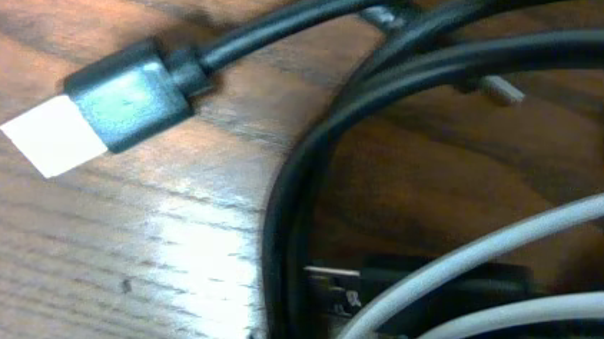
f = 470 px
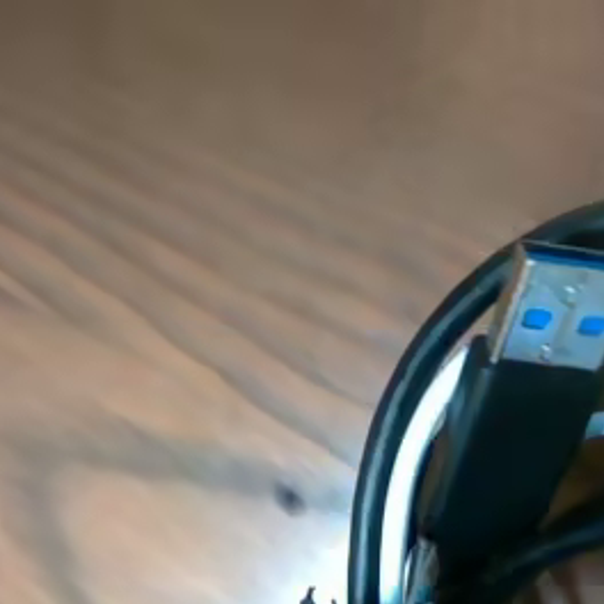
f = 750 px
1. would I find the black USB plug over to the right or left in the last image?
Right
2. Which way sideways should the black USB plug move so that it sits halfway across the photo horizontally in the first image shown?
Right
